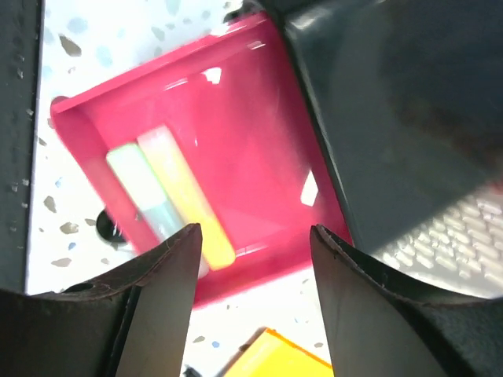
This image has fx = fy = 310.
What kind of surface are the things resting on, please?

A white tabletop

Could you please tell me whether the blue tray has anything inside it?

The tray is actually pinkish red, not blue, and it has two slim bar-shaped items inside.

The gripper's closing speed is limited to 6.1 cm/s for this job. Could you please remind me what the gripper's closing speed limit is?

The gripper's closing speed is limited to 6.1 cm/s.

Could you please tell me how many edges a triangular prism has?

A triangular prism has nine edges.

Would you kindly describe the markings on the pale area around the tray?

Scattered grey and brownish speckles

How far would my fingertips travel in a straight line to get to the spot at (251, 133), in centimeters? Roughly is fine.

about 9 centimeters

